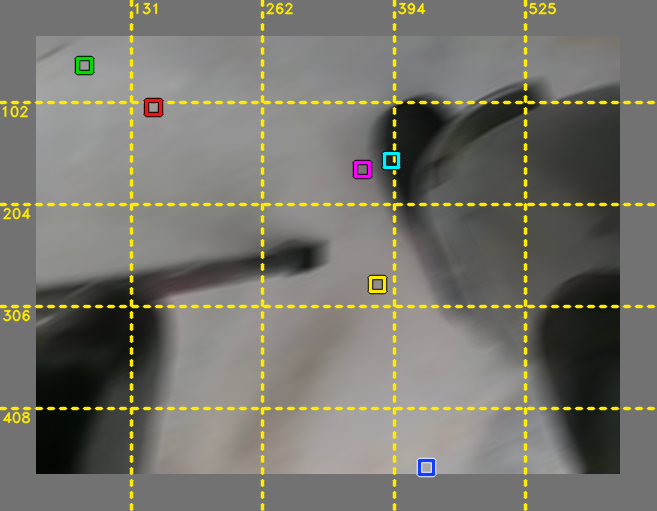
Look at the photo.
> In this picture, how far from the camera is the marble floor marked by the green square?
Roughly 23.2 inches from the viewpoint.
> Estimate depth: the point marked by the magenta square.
I'd say 23.6 inches.
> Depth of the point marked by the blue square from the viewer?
Roughly 25.2 inches.
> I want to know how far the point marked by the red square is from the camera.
Maybe 23.4 inches.
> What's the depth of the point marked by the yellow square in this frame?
Maybe 24.2 inches.
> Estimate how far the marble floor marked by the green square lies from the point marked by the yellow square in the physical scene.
Close to 11.9 inches.
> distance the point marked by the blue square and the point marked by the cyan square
They're about 10.8 inches apart.
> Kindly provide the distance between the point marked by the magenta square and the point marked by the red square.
About 7.0 inches apart.
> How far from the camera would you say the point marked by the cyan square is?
Roughly 22.7 inches.
